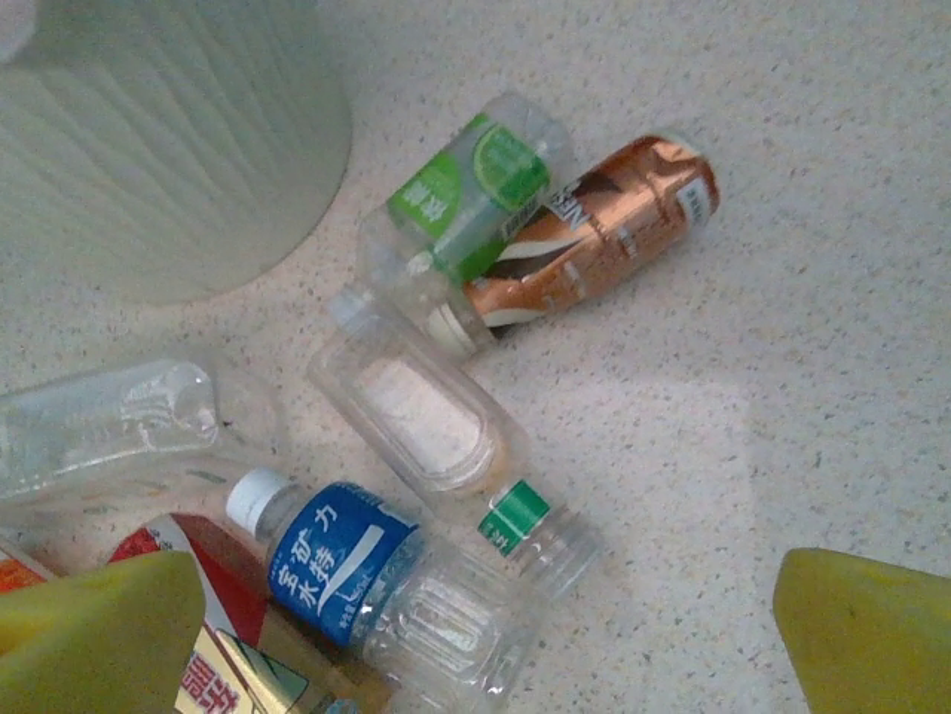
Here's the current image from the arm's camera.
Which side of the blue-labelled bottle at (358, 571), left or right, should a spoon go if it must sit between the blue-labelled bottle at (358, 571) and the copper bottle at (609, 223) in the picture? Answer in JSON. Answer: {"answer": "right"}
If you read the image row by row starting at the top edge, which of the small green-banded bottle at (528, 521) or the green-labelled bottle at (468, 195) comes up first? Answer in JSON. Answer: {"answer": "the green-labelled bottle"}
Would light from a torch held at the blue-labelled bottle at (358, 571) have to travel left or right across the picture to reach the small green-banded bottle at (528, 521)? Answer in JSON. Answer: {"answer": "right"}
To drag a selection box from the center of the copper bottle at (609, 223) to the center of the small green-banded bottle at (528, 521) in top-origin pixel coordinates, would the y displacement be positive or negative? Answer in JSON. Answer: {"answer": "positive"}
